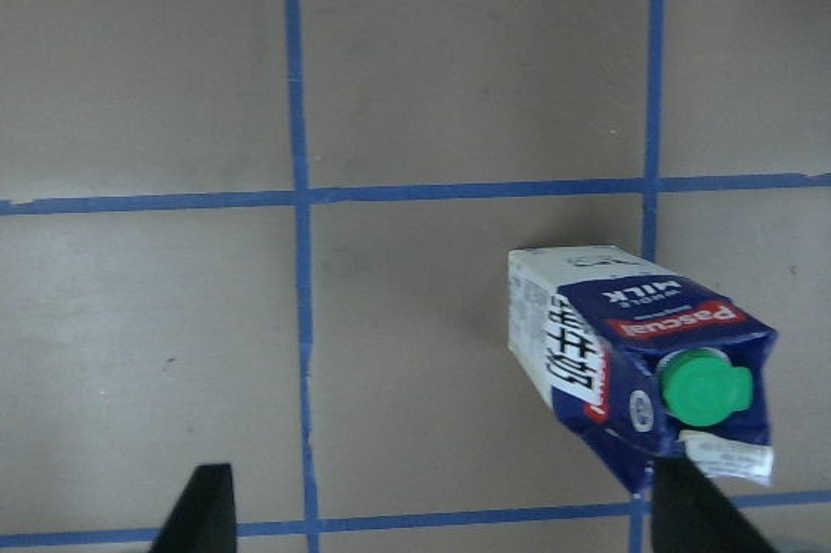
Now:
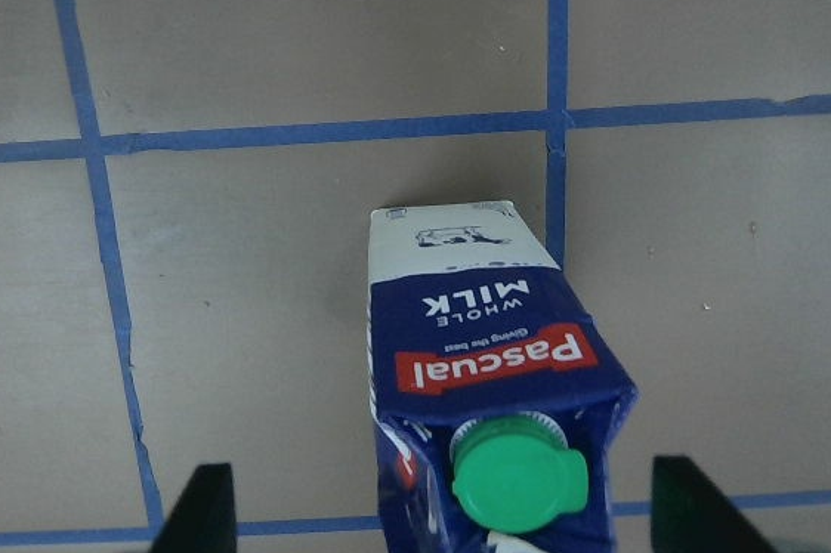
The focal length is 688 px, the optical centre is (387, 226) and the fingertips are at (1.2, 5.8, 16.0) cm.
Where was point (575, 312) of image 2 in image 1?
[717, 296]
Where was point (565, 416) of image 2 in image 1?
[732, 349]
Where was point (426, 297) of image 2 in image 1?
[604, 292]
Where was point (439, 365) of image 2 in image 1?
[637, 326]
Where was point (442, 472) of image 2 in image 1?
[657, 385]
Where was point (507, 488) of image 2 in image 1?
[701, 394]
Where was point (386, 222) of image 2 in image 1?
[530, 256]
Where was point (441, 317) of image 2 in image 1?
[622, 302]
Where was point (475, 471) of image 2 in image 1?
[680, 383]
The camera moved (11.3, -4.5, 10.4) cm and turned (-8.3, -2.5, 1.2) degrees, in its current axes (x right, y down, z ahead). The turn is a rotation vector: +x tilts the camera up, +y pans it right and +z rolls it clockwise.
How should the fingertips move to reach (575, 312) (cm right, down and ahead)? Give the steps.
Same point in image 1: (717, 296)
Lens distortion: small
Without the rotation = (717, 296) rotated by (8.3, 2.5, -1.2) degrees = (754, 189)
Disparity in x = 754 - 575 = 179 px
Pixels from centre = 754 - 387 = 367 px
Depth = (focal length × move right - pixels from centre × move ahead) / disparity = (688 × 11.3 - 367 × 10.4) / 179 = (7774.4 - 3816.8) / 179 = 3957.6 / 179 = 22.1 cm
Right of the camera = (x - centre x) × depth / focal length = (575 - 387) × 22.1 / 688 = 6.0 cm
Down from the camera = (y - centre y) × depth / focal length = (312 - 226) × 22.1 / 688 = 2.8 cm
From the fingertips = (right, down, depth) - fingertips = (6.0, 2.8, 22.1) - (1.2, 5.8, 16.0) = (4.8, -3.0, 6.1) cm
Between the fingers? no
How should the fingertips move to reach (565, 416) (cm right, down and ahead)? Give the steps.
Same point in image 1: (732, 349)
Lens distortion: small
Without the rotation = (732, 349) rotated by (8.3, 2.5, -1.2) degrees = (767, 242)
Disparity in x = 767 - 565 = 202 px
Pixels from centre = 767 - 387 = 380 px
Depth = (focal length × move right - pixels from centre × move ahead) / disparity = (688 × 11.3 - 380 × 10.4) / 202 = (7774.4 - 3952) / 202 = 3822.4 / 202 = 18.9 cm
Right of the camera = (x - centre x) × depth / focal length = (565 - 387) × 18.9 / 688 = 4.9 cm
Down from the camera = (y - centre y) × depth / focal length = (416 - 226) × 18.9 / 688 = 5.2 cm
From the fingertips = (right, down, depth) - fingertips = (4.9, 5.2, 18.9) - (1.2, 5.8, 16.0) = (3.7, -0.6, 2.9) cm
Between the fingers? no
